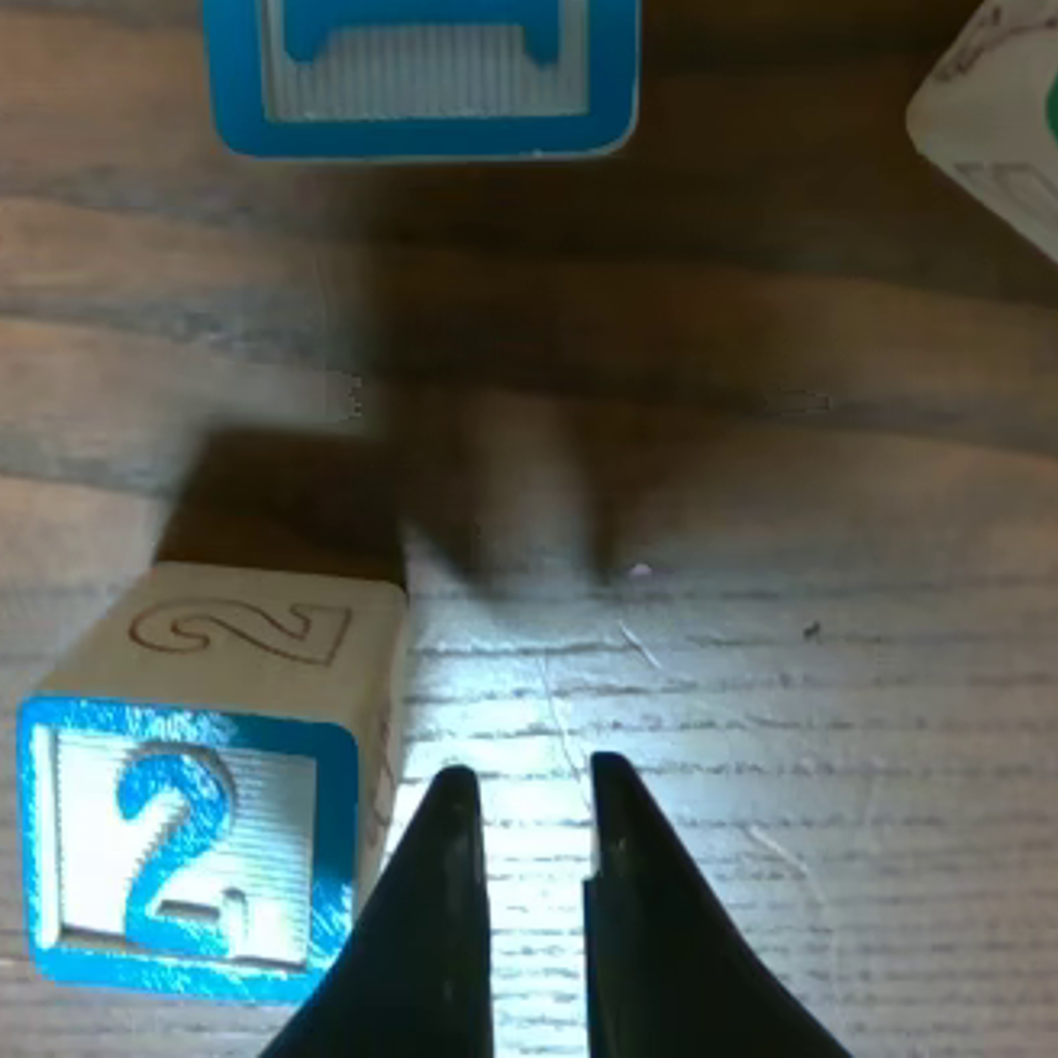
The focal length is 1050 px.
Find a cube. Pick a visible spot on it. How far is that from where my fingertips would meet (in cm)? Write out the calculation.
Where the fingertips would meet: at (507, 857), depth ≈ 9.5 cm
Cube: at (208, 724), depth ≈ 8.7 cm
Ahead = object depth − fingertip depth = 8.7 − 9.5 = -0.8 cm
Right of the fingertips ≈ -2.5 cm
Down from the fingertips ≈ -1.4 cm
Distance = √(ahead² + right² + down²) = √((-0.8)² + (-2.5)² + (-1.4)²) = 3.0 cm
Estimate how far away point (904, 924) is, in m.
0.125
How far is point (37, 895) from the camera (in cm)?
9.3
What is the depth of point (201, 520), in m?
0.114
